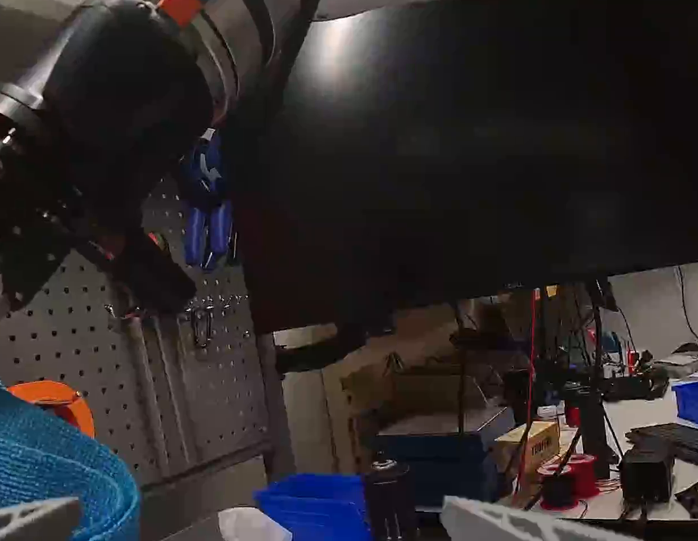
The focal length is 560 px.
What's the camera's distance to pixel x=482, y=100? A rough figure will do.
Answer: 0.62 meters
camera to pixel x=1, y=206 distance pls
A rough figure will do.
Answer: 0.17 meters
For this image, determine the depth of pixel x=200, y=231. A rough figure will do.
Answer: 0.73 meters
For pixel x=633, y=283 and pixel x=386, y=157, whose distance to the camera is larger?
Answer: pixel x=633, y=283
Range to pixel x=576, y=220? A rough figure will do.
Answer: 0.60 meters
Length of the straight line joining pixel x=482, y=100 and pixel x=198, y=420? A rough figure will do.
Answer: 0.53 meters
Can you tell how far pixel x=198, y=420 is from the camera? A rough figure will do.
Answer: 0.73 meters
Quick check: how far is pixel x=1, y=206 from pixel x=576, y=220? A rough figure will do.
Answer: 0.56 meters
